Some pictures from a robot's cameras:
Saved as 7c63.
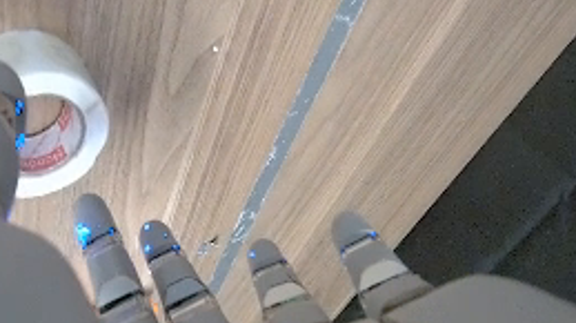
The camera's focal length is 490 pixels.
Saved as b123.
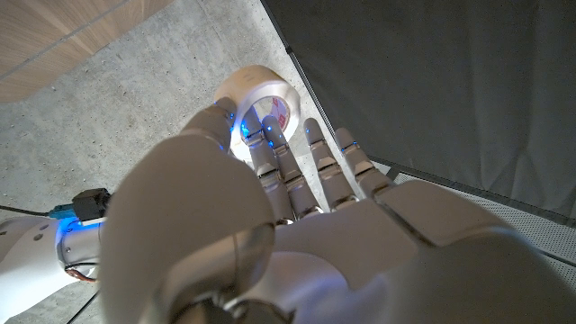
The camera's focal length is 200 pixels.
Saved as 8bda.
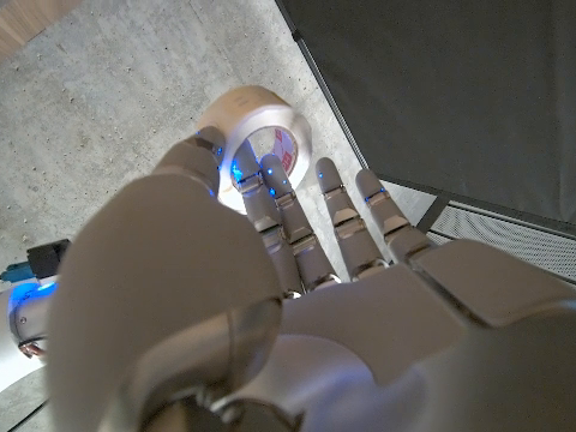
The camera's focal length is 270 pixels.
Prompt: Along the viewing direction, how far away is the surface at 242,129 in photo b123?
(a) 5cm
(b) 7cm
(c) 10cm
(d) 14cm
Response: d

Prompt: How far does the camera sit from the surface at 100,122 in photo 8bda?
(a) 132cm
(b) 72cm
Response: b

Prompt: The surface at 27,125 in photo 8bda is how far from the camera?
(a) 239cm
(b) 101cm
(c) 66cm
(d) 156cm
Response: c

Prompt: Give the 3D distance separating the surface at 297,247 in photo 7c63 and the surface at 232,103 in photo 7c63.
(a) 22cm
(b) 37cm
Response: a

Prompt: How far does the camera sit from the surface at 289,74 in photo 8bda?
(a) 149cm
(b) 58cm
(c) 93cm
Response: c

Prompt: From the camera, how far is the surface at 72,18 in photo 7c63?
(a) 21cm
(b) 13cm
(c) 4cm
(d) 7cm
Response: a

